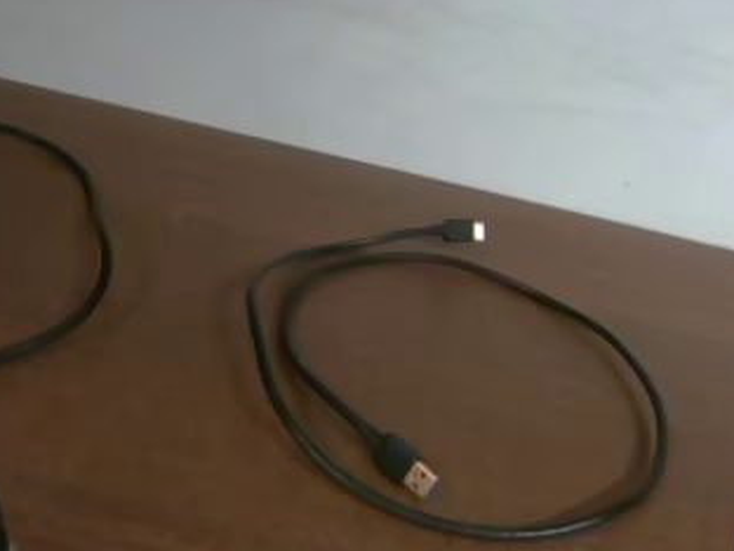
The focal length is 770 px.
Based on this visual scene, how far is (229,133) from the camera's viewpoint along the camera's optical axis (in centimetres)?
62.9

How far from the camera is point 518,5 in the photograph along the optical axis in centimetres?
55.4

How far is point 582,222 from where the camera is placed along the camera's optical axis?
0.603 m

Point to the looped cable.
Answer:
(408,469)

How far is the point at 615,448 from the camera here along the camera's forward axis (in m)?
0.382

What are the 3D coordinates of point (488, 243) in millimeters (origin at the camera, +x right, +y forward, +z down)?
(87, 546, -23)

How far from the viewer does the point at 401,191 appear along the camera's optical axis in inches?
23.41

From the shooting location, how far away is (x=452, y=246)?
1.749 feet

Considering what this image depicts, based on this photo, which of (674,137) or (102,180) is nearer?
(102,180)

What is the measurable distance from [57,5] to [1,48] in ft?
0.218

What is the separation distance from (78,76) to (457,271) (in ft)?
1.194

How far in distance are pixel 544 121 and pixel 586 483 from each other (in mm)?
322

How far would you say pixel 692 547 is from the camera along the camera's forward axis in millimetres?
334

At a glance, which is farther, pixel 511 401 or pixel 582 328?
pixel 582 328

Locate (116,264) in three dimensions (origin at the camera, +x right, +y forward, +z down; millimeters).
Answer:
(-143, 441, -6)

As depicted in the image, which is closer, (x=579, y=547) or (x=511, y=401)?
(x=579, y=547)

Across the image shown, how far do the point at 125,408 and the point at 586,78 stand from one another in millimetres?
412

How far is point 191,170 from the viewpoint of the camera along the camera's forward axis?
1.829 feet
